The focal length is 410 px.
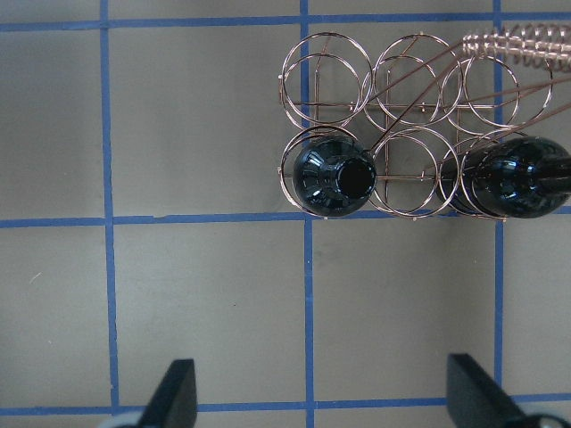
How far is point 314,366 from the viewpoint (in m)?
0.515

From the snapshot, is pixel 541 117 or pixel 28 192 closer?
pixel 541 117

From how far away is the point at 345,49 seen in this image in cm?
50.0

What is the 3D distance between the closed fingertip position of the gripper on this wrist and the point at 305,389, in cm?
39.2

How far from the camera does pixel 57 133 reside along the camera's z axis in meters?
0.500

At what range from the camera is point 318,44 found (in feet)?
1.640

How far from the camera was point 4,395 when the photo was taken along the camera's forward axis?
512 mm

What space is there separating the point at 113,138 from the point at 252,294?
25.6cm

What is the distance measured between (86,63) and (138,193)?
16.8 cm

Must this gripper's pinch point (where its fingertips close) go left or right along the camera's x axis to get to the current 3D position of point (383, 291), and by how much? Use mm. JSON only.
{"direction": "right", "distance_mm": 104}

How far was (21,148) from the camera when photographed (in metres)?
0.500

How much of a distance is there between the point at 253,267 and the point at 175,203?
0.124 meters

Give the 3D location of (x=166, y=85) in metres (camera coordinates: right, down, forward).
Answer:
(-0.151, -0.153, 0.499)

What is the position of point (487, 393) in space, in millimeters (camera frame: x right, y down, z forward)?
(56, 52, 117)

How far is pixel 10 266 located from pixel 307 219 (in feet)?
1.217

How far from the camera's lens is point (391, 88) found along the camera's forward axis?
502 mm

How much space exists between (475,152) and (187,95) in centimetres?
33.1

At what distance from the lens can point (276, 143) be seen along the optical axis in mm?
504

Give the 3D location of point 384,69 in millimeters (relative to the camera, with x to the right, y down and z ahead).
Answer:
(113, -172, 500)

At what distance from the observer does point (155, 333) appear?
0.511 metres

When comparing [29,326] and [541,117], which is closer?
[541,117]

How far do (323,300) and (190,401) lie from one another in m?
0.385

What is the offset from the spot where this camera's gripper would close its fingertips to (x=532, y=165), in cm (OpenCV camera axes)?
(18.3, -9.7, 17.1)

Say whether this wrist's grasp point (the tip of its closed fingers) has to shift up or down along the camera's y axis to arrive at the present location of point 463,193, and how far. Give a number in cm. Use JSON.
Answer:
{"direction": "up", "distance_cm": 7.8}
